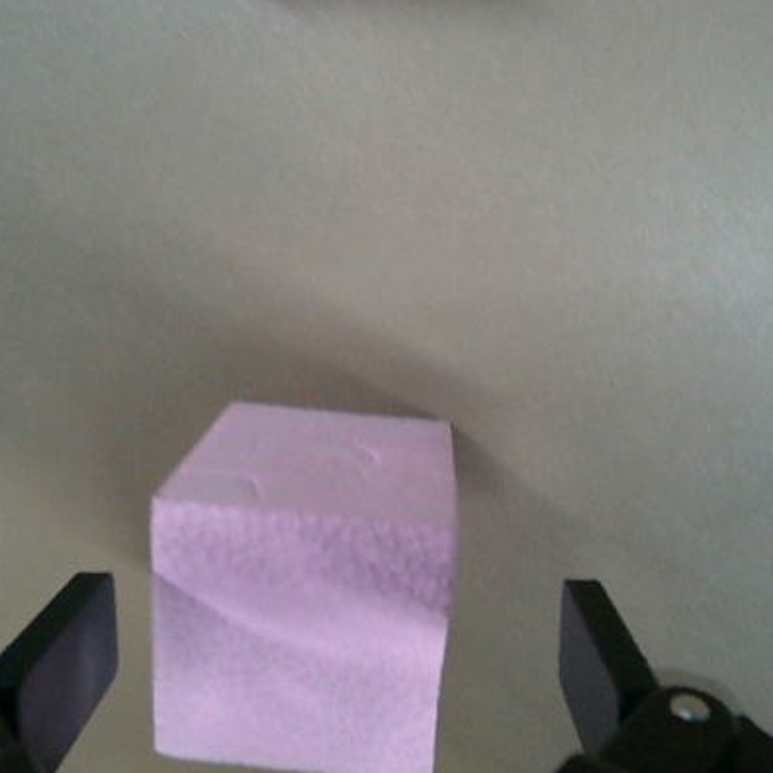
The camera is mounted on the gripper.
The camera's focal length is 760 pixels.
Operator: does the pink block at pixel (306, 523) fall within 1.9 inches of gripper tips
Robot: yes
